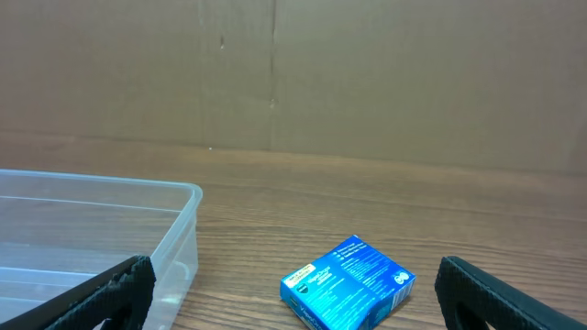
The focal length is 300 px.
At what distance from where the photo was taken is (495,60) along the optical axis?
53.2cm

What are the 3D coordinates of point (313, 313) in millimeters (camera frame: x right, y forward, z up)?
(20, 259, -131)

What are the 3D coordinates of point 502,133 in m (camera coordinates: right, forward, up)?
(0.417, 0.582, 0.060)

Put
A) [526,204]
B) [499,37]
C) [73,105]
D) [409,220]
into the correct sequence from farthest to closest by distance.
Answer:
[73,105] > [499,37] > [526,204] > [409,220]

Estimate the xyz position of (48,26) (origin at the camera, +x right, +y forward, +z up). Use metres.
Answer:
(-0.483, 0.587, 0.274)

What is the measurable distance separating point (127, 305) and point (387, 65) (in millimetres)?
569

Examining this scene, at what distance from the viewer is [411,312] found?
11.60 inches

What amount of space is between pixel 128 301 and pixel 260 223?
1.105 feet

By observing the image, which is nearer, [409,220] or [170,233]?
[170,233]

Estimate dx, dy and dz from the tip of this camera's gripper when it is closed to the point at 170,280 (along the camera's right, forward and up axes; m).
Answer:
(-0.101, 0.153, -0.063)

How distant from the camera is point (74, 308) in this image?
0.063 meters

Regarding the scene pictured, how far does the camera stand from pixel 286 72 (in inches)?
22.79

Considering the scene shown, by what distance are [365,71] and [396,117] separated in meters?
0.111

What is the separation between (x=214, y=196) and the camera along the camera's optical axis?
0.474 m

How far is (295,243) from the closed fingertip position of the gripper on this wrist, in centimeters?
29.4

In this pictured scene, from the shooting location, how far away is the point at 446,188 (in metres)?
0.522

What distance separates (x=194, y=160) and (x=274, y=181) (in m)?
0.178

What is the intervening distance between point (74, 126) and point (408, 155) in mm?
743

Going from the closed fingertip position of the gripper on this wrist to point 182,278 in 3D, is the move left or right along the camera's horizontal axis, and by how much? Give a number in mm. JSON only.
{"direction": "left", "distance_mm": 104}

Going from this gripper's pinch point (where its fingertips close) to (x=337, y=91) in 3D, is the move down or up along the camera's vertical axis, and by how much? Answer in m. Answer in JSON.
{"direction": "up", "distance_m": 0.177}

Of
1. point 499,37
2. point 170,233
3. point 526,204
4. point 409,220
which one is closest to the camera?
point 170,233

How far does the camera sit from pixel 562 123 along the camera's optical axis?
22.12 inches

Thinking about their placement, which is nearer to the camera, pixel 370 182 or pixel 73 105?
pixel 370 182

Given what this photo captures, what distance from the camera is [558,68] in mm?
526

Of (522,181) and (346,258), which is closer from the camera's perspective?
(346,258)

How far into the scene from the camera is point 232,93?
606mm

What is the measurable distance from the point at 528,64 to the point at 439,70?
15.2cm
